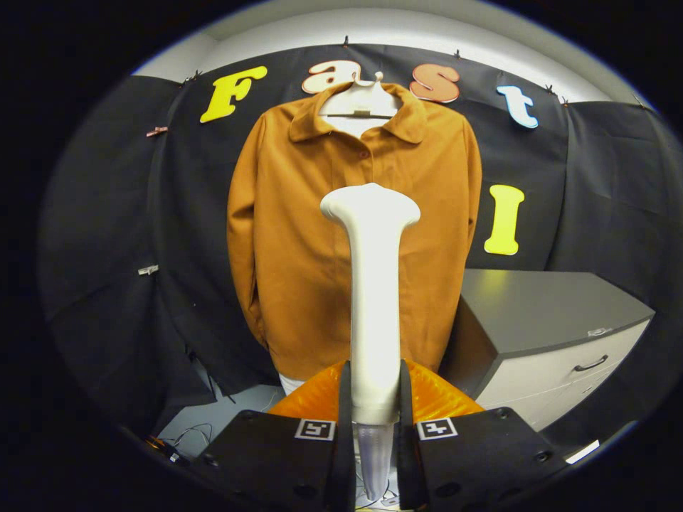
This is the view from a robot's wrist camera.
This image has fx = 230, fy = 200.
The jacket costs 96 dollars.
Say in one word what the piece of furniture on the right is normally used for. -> storage
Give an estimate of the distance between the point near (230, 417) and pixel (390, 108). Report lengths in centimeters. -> 171.4 cm
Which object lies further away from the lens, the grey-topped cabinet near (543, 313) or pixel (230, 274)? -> pixel (230, 274)
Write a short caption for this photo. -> Gripper holding a white device before a hanging garment
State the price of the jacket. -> 96 dollars
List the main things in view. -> jacket, white handheld device, cabinet, colourful letters, black curtain
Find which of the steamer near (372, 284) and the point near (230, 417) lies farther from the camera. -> the point near (230, 417)
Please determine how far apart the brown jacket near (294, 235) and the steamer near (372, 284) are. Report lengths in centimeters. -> 26.7 cm
